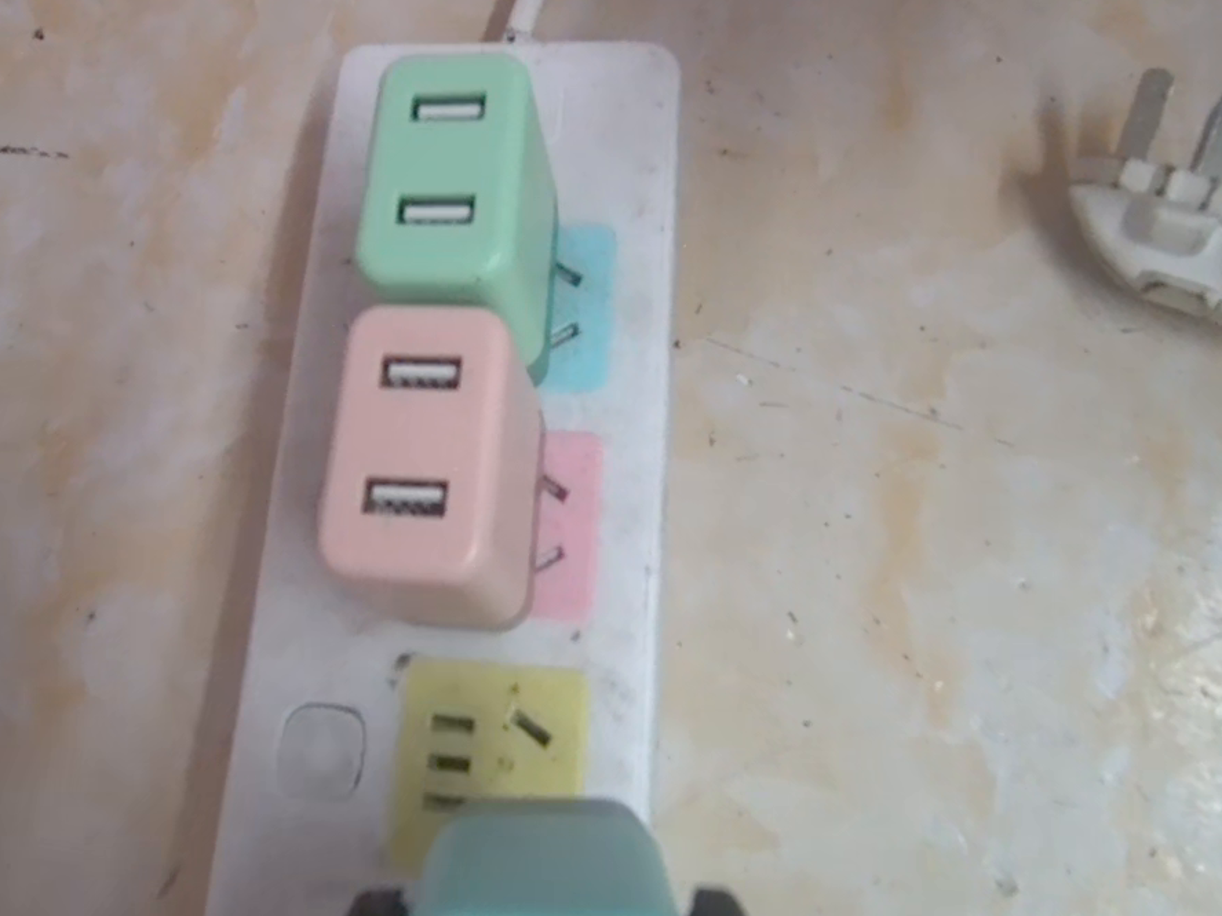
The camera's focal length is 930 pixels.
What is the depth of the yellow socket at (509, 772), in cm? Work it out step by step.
Actual span ≈ 3.3 cm
Edge pixels: (398, 765), (585, 777)
Span in pixels = sqrt((585 - 398)^2 + (777 - 765)^2) = 187 px
Depth = focal length * actual span / span in pixels = 930 * 3.3 / 187 = 16.4 cm
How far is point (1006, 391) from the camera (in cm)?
20.3
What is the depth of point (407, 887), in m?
0.160
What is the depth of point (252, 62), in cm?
25.2
